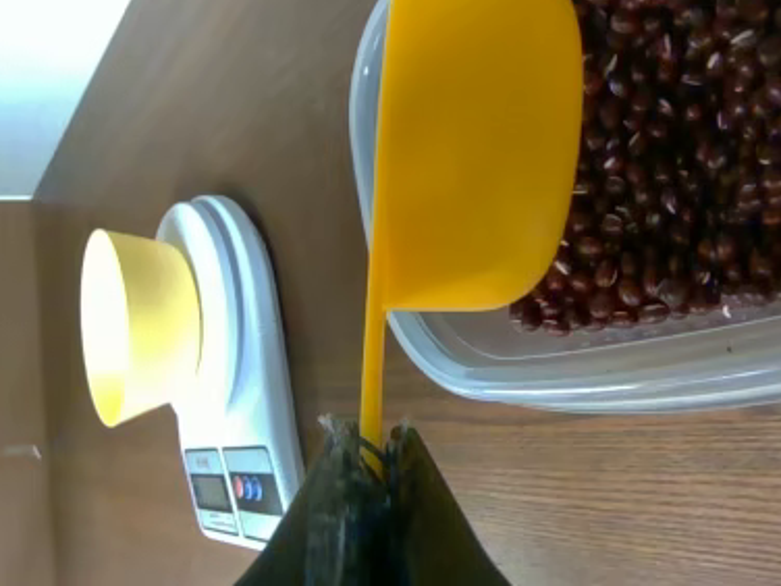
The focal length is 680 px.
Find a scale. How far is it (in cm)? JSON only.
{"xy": [190, 356], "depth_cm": 39.3}
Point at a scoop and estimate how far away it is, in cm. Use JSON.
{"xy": [480, 67], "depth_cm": 10.3}
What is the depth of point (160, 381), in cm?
38.5
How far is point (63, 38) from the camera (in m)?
0.717
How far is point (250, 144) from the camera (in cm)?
43.9
